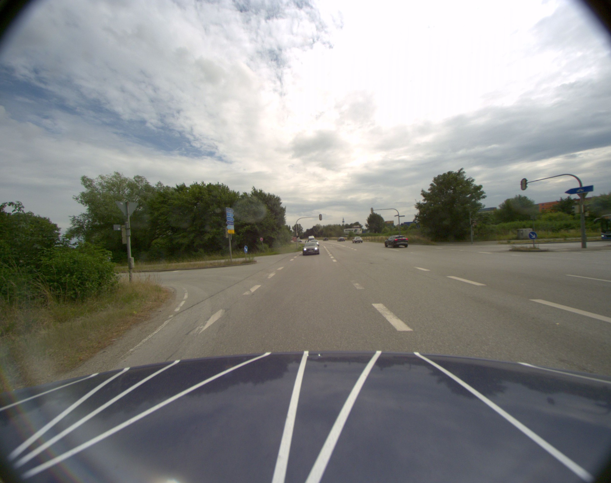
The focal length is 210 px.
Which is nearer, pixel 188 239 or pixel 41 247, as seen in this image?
pixel 41 247

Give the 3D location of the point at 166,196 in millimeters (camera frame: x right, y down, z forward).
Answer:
(-19949, -6783, 30498)

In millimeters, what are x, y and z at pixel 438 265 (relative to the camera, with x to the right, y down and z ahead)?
(6712, 1083, 10965)

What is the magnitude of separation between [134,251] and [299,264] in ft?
96.5

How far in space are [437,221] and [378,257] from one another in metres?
23.3

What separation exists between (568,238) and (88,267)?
4381 centimetres

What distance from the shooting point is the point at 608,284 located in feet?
20.3

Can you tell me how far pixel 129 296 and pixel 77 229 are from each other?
33.0 meters

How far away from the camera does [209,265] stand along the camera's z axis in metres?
17.7

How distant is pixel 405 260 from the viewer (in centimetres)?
1383

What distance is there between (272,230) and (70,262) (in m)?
29.8

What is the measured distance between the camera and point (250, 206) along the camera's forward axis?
1304 inches

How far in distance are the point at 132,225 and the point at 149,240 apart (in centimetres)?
409

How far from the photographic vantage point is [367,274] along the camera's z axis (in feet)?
30.6

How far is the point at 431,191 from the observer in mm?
31913

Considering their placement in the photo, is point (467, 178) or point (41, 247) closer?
point (41, 247)

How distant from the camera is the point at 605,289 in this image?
5.76 m

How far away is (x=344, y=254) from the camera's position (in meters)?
20.3

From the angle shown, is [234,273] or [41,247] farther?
[234,273]

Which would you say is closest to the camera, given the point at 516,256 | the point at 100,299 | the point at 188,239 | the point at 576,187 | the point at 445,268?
the point at 100,299

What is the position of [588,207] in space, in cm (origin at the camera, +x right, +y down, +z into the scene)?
(4960, -647, 3778)

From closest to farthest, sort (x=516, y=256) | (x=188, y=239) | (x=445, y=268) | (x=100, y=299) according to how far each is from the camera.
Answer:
1. (x=100, y=299)
2. (x=445, y=268)
3. (x=516, y=256)
4. (x=188, y=239)

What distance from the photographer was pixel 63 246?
6.91 metres
